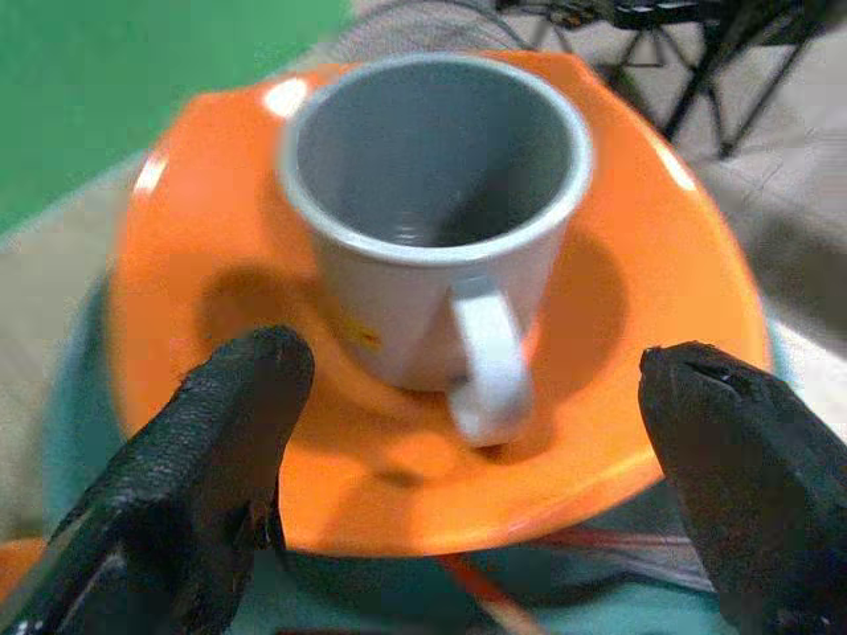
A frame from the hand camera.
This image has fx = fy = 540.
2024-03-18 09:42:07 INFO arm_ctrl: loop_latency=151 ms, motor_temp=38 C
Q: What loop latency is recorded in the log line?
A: The recorded loop latency is 151 ms.
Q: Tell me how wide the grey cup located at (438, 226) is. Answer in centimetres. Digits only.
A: 7.7
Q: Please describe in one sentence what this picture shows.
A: The picture shows an empty grey cup with a handle resting on a glossy orange dish, with two dark gripper fingers at the lower left and right.
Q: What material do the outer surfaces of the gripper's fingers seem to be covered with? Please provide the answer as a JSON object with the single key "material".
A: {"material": "black tape or rubber"}
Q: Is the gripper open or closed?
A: The gripper is open.
